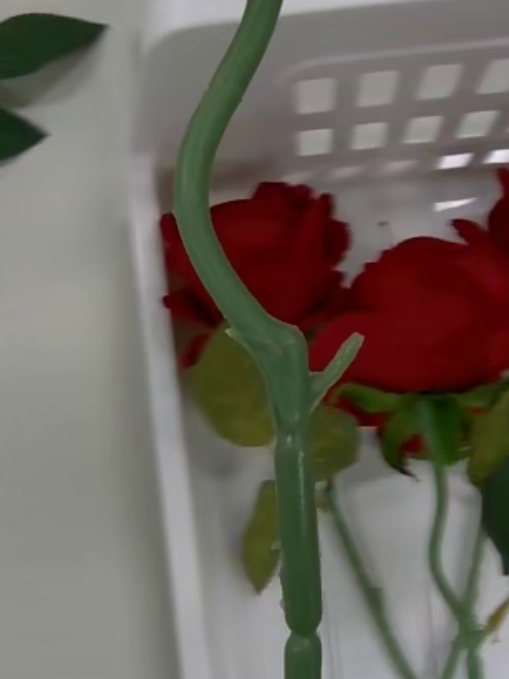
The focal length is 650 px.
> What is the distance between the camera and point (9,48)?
It's roughly 35.2 cm from the lens.
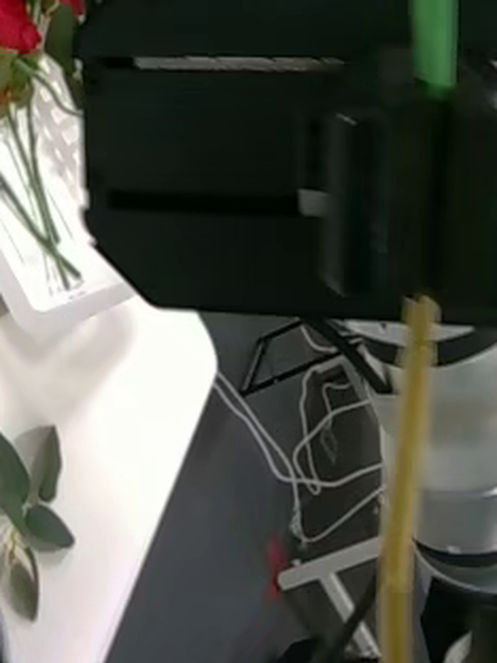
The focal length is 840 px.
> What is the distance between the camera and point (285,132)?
It's roughly 14.1 cm from the lens.
